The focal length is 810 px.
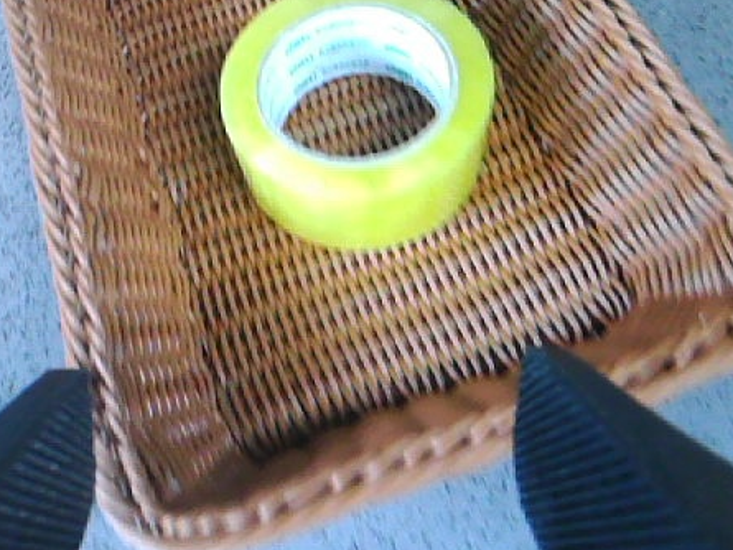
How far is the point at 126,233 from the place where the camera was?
1.056ft

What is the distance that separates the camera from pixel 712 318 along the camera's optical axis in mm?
271

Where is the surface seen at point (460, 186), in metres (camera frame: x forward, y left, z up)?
(0.324, -0.038, 0.035)

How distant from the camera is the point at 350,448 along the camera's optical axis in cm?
27.7

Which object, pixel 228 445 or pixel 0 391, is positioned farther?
pixel 0 391

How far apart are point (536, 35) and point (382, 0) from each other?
7.0 centimetres

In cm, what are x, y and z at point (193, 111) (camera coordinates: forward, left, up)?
(37.3, 8.2, 7.7)

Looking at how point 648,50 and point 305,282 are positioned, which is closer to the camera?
point 648,50

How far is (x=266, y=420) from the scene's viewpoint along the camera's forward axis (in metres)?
0.319

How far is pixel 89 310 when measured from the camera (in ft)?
0.926

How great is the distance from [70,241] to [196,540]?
0.386ft

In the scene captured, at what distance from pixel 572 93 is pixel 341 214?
4.42 inches

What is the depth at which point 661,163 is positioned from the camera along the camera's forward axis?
0.307 metres

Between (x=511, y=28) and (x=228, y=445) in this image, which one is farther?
(x=511, y=28)

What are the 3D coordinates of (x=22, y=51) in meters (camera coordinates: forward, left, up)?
(0.329, 0.145, 0.094)

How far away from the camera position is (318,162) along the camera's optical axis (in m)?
0.305

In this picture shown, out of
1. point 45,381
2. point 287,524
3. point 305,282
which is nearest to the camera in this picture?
point 45,381

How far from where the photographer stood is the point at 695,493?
81mm

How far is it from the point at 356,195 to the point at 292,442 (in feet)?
0.322

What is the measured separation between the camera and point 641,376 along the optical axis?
0.867 feet

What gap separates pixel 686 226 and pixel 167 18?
0.852ft

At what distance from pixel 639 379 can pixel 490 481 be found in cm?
8.0

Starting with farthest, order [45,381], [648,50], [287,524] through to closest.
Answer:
1. [648,50]
2. [287,524]
3. [45,381]
